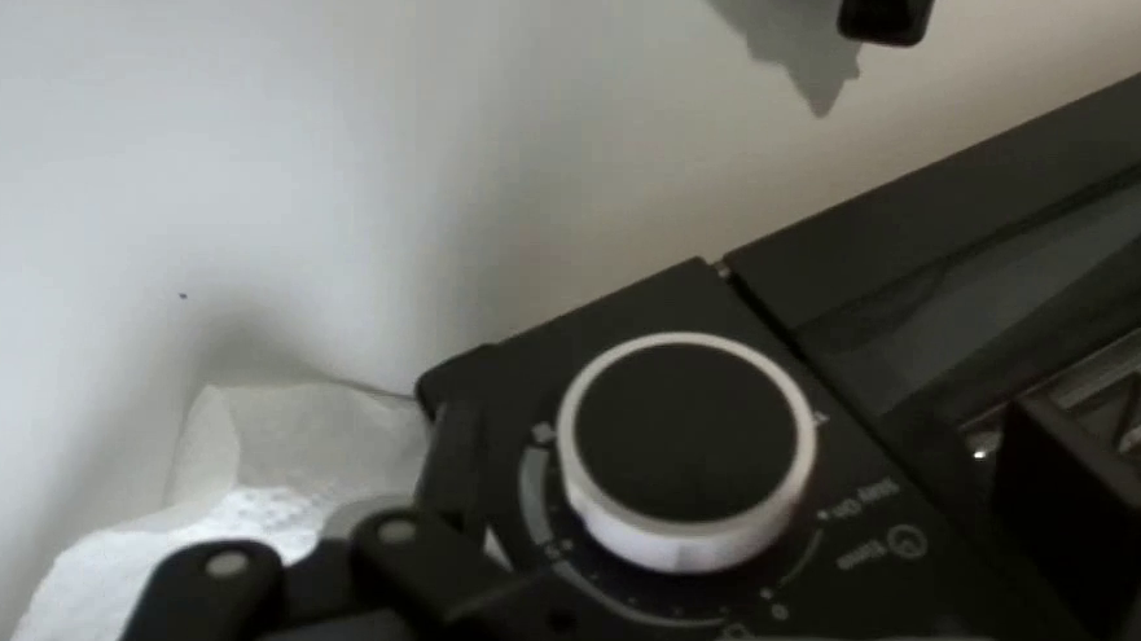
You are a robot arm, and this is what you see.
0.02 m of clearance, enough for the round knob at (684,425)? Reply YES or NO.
NO
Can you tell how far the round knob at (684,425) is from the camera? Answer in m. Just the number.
0.160
